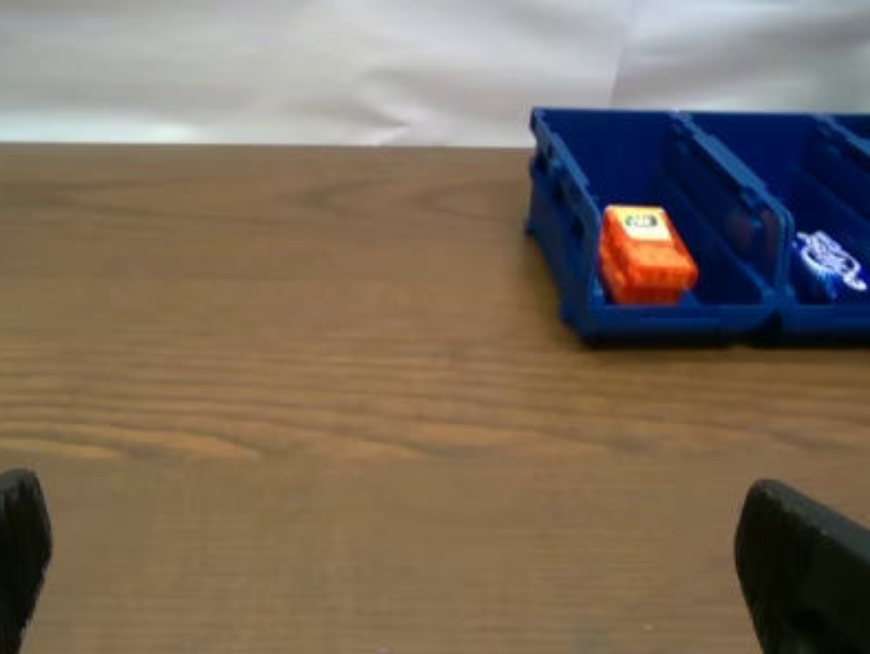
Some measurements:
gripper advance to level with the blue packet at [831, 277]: 28.9 cm
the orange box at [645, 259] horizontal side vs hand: right
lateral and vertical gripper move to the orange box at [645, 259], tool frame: 12.7 cm to the right, 10.0 cm down
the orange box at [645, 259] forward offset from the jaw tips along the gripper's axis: 28.4 cm
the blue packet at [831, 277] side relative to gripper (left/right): right
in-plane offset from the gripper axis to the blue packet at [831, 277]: 23.0 cm to the right, 11.0 cm down
